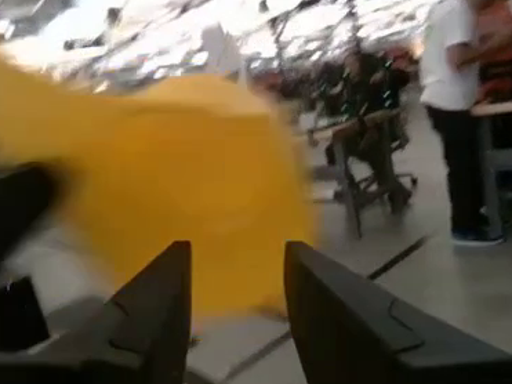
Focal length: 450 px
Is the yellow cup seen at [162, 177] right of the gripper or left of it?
Left

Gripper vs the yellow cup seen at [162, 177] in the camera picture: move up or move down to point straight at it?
Up

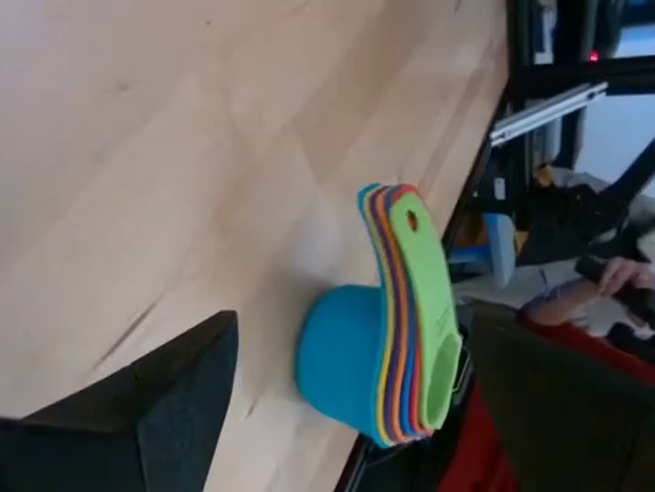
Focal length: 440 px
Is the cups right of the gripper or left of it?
Right

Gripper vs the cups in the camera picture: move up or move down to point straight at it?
Down

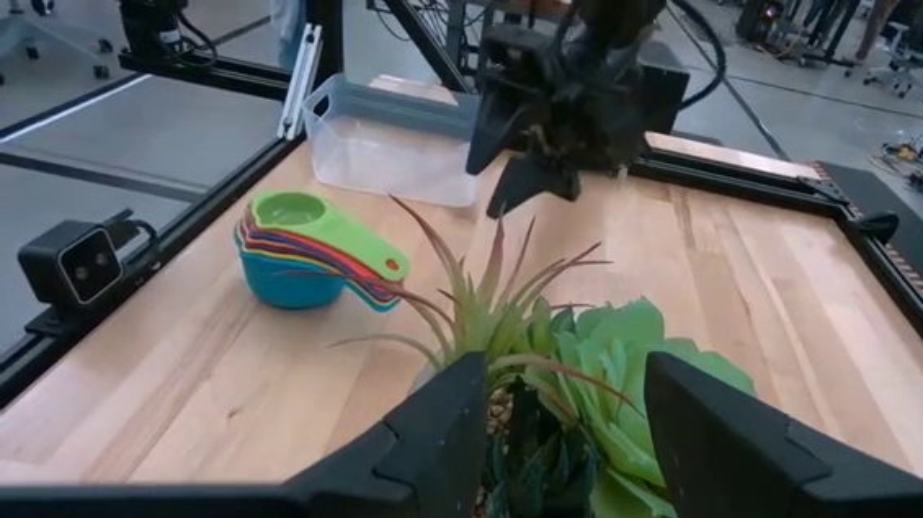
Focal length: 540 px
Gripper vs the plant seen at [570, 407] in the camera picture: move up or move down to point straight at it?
Down

